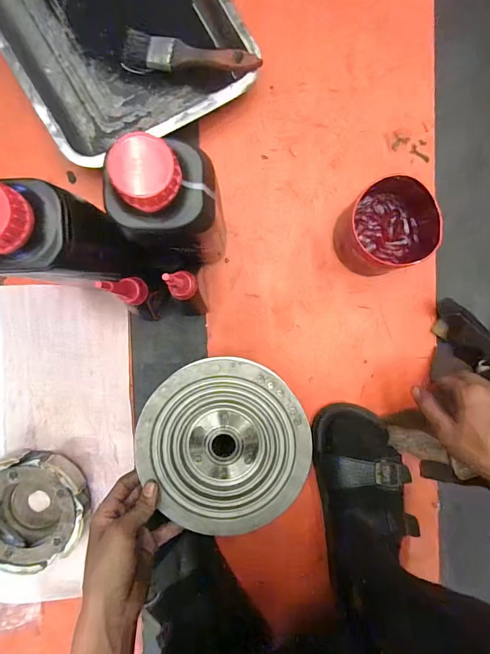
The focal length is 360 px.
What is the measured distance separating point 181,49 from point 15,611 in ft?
2.385

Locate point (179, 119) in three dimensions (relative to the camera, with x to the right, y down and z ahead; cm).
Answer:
(-7.5, -23.8, 40.9)

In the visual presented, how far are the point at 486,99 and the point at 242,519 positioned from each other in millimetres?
607

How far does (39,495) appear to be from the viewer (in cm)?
46.6

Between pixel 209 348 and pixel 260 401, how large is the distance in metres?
0.118

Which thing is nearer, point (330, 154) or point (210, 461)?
point (210, 461)

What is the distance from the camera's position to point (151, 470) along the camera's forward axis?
37.0 centimetres

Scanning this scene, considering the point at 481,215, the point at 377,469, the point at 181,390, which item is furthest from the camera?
the point at 481,215

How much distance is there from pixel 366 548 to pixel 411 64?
600 millimetres

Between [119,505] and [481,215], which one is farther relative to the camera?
[481,215]

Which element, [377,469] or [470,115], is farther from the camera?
[470,115]

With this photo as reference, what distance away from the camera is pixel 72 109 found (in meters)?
0.439

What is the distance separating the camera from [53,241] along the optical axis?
0.847 feet

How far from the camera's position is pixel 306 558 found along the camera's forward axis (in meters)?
0.447

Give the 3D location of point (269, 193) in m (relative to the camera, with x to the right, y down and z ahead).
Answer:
(0.031, -0.172, 0.459)

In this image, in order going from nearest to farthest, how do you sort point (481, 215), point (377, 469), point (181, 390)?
point (181, 390)
point (377, 469)
point (481, 215)

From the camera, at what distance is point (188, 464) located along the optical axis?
377mm

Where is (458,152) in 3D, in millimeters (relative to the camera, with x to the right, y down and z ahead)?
(289, -236, 482)

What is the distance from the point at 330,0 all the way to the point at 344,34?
45mm

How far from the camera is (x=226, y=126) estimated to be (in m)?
0.453

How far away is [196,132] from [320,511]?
0.512 metres

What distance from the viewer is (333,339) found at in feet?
1.539

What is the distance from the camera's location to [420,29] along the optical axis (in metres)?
0.456
